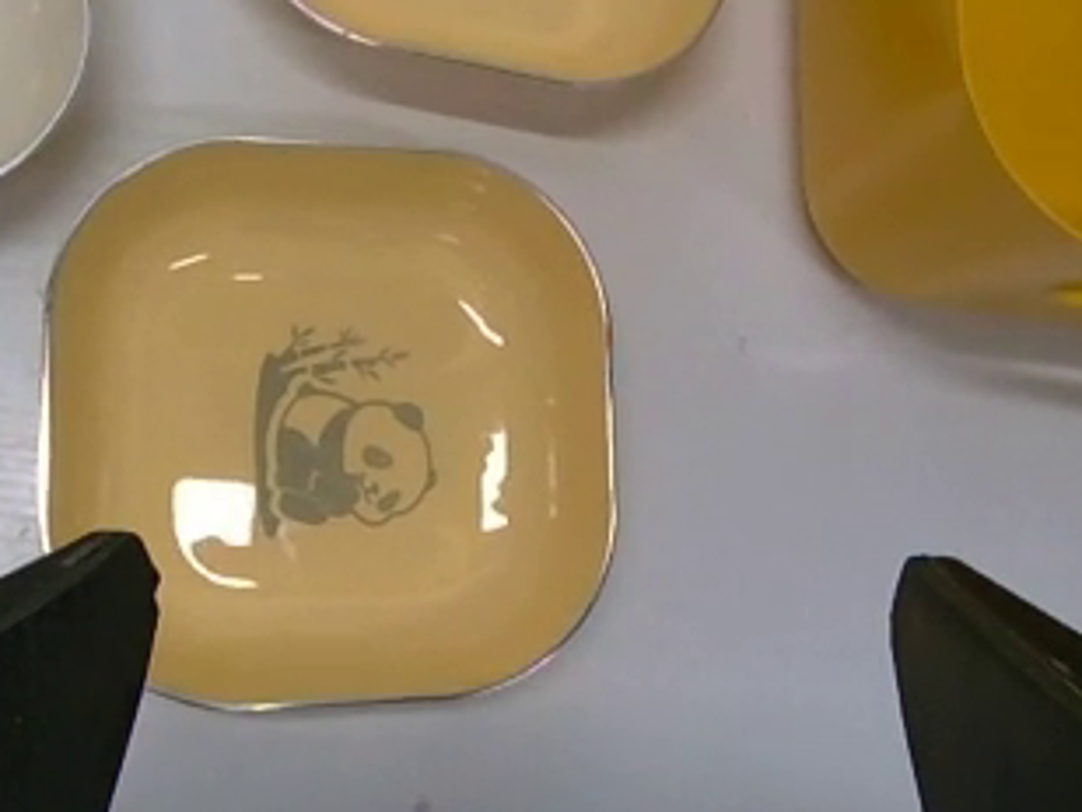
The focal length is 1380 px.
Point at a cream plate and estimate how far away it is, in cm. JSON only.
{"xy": [334, 355], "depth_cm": 37.9}
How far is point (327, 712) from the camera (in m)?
0.37
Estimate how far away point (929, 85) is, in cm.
33.0
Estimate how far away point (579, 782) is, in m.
0.39
